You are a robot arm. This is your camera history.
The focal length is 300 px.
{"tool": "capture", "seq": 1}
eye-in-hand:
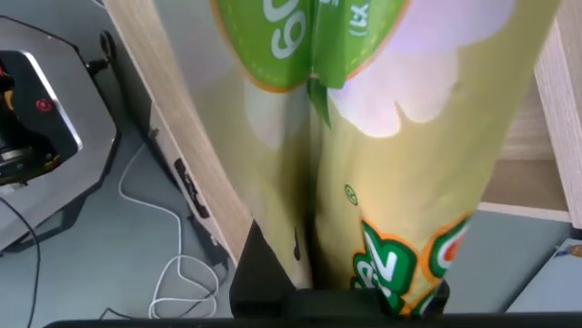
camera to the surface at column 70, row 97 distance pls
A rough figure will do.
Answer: 76cm
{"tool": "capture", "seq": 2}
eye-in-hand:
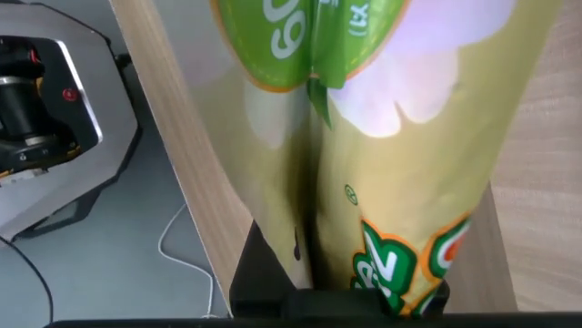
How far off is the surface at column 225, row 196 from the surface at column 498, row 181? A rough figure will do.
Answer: 41cm
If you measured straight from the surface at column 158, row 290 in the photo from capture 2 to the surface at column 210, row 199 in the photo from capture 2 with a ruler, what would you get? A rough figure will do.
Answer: 87cm
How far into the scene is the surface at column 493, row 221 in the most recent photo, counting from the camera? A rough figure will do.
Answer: 47cm
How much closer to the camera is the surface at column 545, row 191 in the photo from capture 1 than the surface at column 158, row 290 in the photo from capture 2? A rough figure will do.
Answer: 68cm
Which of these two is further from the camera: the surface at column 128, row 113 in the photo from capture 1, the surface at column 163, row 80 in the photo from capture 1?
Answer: the surface at column 128, row 113 in the photo from capture 1
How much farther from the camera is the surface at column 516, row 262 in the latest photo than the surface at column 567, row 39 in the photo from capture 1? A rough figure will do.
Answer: 21cm
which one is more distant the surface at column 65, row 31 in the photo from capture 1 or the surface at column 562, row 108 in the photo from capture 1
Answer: the surface at column 65, row 31 in the photo from capture 1
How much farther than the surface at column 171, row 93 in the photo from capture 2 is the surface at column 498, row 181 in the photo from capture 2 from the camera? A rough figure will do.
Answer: 15cm
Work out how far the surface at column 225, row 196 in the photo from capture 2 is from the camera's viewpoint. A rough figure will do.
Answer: 32cm
